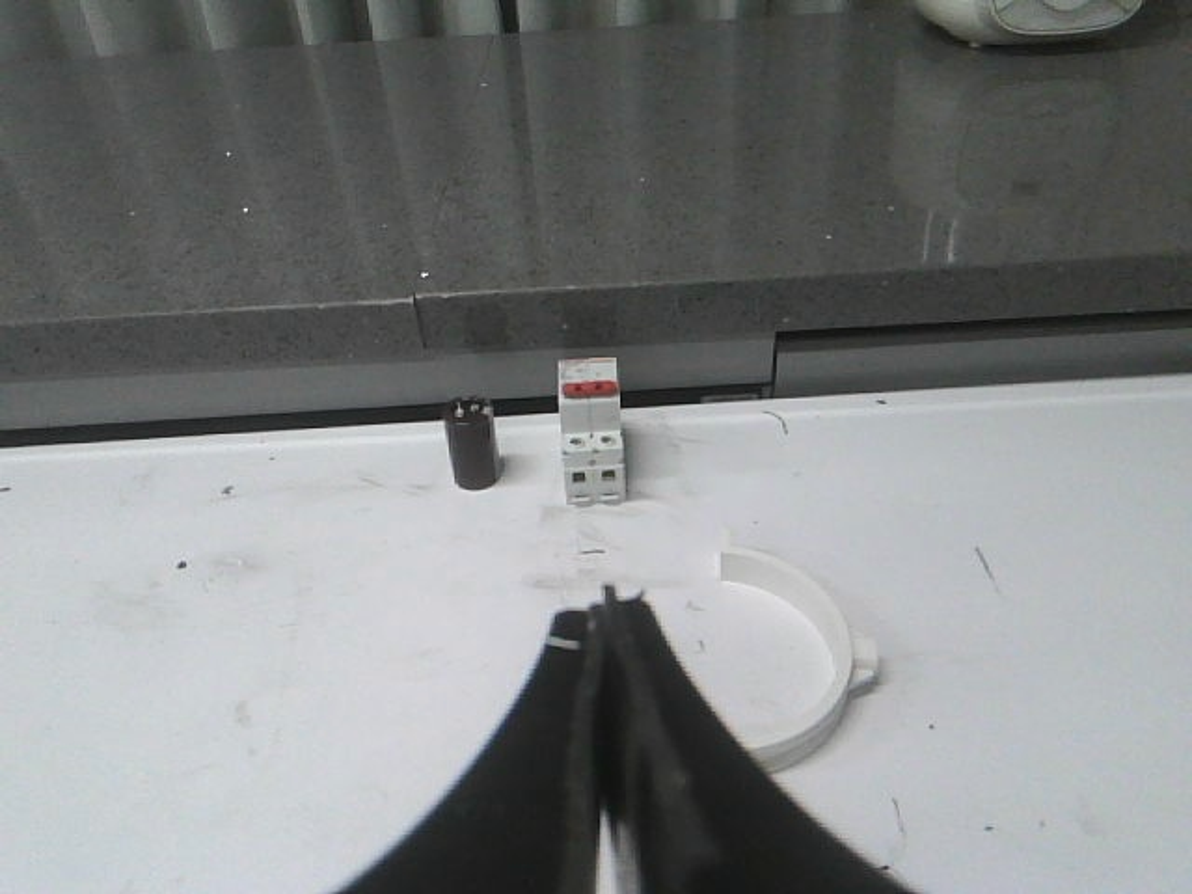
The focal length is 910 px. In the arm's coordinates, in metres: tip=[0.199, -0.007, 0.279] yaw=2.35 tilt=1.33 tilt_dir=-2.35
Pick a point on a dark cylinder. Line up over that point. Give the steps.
Dark cylinder: pixel (470, 414)
Going straight down, the gripper lands: below the picture
Gap right in the picture ≈ -0.089 m
Gap up in the picture ≈ 0.368 m
Picture right, in the arm's axes = (cos(yaw), sin(yaw)) = (cos(2.35), sin(2.35)) = (-0.703, 0.711)
Picture up, in the arm's axes = (-sin(yaw), cos(yaw)) = (-0.711, -0.703)
Move = gap right · picture right + gap up · picture up = -0.089 · (-0.703, 0.711) + 0.368 · (-0.711, -0.703) = (-0.199, -0.322) m
Goal = tip + move = (0.199, -0.007) + (-0.199, -0.322) = (0.000, -0.329) m
Length of the move = √((-0.199)² + (-0.322)²) = 0.379 m
Already lined up (within 0.02 m)? 0.379 ≥ 0.02, so no
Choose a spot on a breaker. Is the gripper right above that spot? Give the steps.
Breaker: pixel (589, 386)
Going straight down, the gripper lands: below the picture
Gap right in the picture ≈ -0.017 m
Gap up in the picture ≈ 0.361 m
Picture right, in the arm's axes = (cos(yaw), sin(yaw)) = (cos(2.35), sin(2.35)) = (-0.703, 0.711)
Picture up, in the arm's axes = (-sin(yaw), cos(yaw)) = (-0.711, -0.703)
Move = gap right · picture right + gap up · picture up = -0.017 · (-0.703, 0.711) + 0.361 · (-0.711, -0.703) = (-0.245, -0.266) m
Goal = tip + move = (0.199, -0.007) + (-0.245, -0.266) = (-0.046, -0.273) m
Length of the move = √((-0.245)² + (-0.266)²) = 0.362 m
Lined up (within 0.02 m)? 0.362 ≥ 0.02, so no
